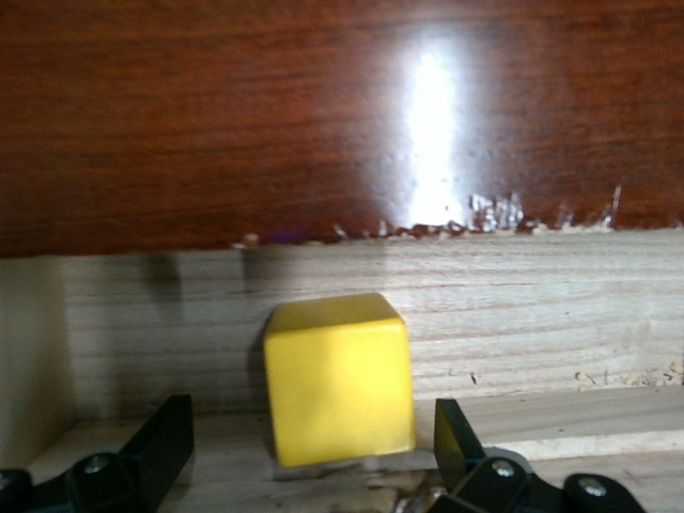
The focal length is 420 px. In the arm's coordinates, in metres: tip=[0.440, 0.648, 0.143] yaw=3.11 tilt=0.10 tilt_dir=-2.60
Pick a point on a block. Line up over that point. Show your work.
Block: at (338, 358)
Spot straight below the gripper: (317, 408)
Offset right in the image ≈ 0.007 m
Offset up in the image ≈ 0.025 m
Image right, in the arm's axes = (cos(yaw), sin(yaw)) = (cos(3.11), sin(3.11)) = (-1.000, 0.032)
Image up, in the arm's axes = (-sin(yaw), cos(yaw)) = (-0.032, -1.000)
Move = offset right × image right + offset up × image up = 0.007 × (-1.000, 0.032) + 0.025 × (-0.032, -1.000) = (-0.008, -0.025) m
Target = tip + move = (0.440, 0.648) + (-0.008, -0.025) = (0.432, 0.623) m
Length of the move = √((-0.008)² + (-0.025)²) = 0.026 m
Lined up before moving (within 0.02 m)? 0.026 ≥ 0.02, so no
